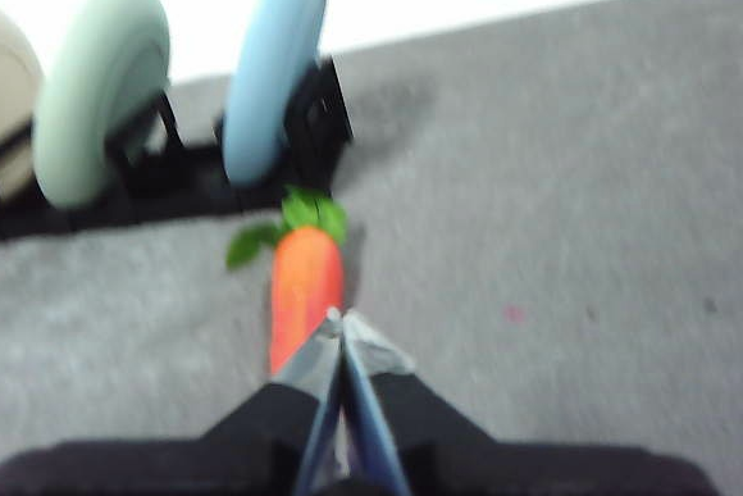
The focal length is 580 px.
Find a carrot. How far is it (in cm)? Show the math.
Position in the image: (309, 276)
Edges: (271, 299), (340, 300)
Apparent size = √((340 - 271)² + (300 - 299)²) = 69 px
Physical size ≈ 3.9 cm
Distance = focal length × physical size / apparent size = 580 × 3.9 / 69 = 32.8 cm
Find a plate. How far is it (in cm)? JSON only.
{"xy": [109, 71], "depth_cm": 42.1}
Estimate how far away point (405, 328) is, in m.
0.313
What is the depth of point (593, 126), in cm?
44.5
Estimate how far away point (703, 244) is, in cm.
31.2
